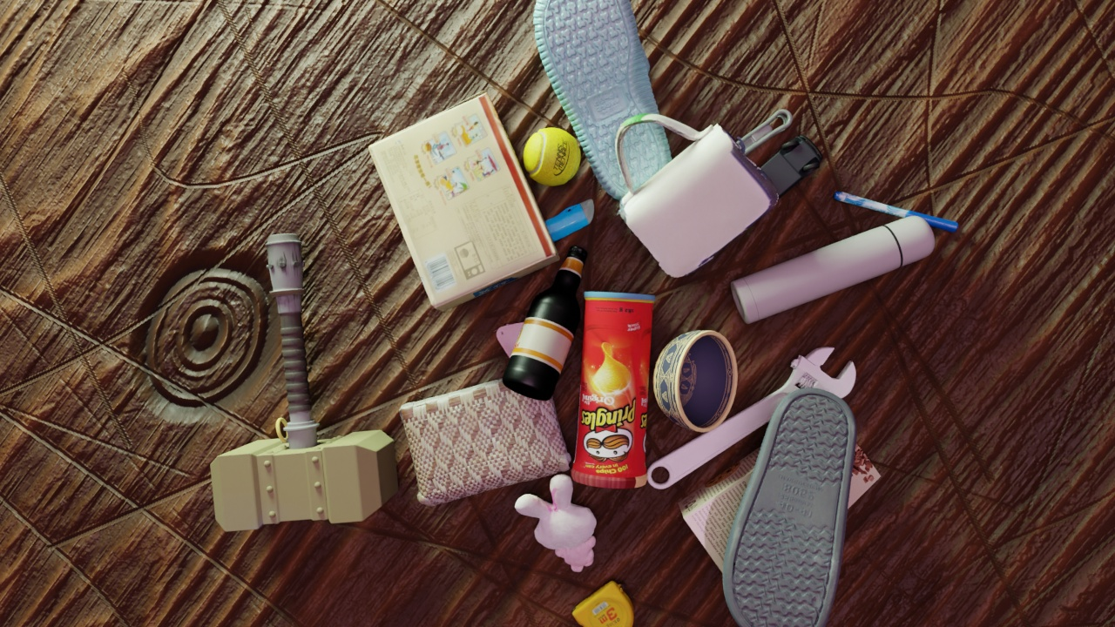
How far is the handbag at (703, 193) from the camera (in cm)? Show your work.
Edge pixels: (619, 200), (777, 199)
True size ≈ 17.4 cm
Size in the image = √((777 - 619)² + (200 - 199)²) = 158 px
Focal length ≈ 800 px
Distance from the camera = focal length × true size / size in the image = 800 × 17.4 / 158 = 88.1 cm
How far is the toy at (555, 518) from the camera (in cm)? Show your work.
Edge pixels: (529, 493), (579, 572)
True size ≈ 10.9 cm
Size in the image = √((579 - 529)² + (572 - 493)²) = 93 px
Distance from the camera = focal length × true size / size in the image = 800 × 10.9 / 93 = 93.8 cm
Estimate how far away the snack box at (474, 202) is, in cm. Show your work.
Edge pixels: (425, 118), (496, 284)
True size ≈ 20.8 cm
Size in the image = √((496 - 425)² + (284 - 118)²) = 181 px
Distance from the camera = focal length × true size / size in the image = 800 × 20.8 / 181 = 91.9 cm
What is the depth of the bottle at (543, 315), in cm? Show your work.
Edge pixels: (581, 247), (523, 395)
True size ≈ 18.2 cm
Size in the image = √((581 - 523)² + (395 - 247)²) = 159 px
Distance from the camera = focal length × true size / size in the image = 800 × 18.2 / 159 = 91.6 cm
